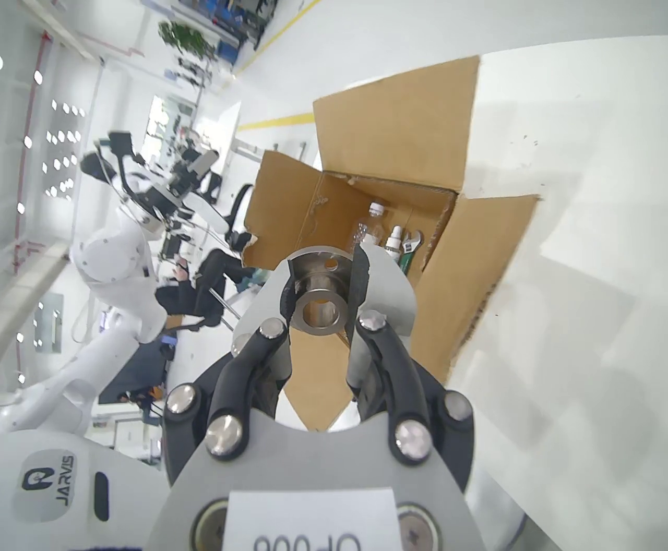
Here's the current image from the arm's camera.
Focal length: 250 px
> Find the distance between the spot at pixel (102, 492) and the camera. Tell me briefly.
Maybe 28.0 centimeters.
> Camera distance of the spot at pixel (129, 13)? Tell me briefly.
Around 432.7 centimeters.
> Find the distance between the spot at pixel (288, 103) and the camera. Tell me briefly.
The depth is 269.2 centimeters.
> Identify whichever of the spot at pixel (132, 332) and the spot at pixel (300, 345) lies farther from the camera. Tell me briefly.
It's the spot at pixel (132, 332).
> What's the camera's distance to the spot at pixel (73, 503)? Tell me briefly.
About 23.6 centimeters from the camera.
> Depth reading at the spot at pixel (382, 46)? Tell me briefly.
158.0 centimeters from the camera.
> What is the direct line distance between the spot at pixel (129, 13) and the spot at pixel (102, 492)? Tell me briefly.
Around 752.7 centimeters, point to point.
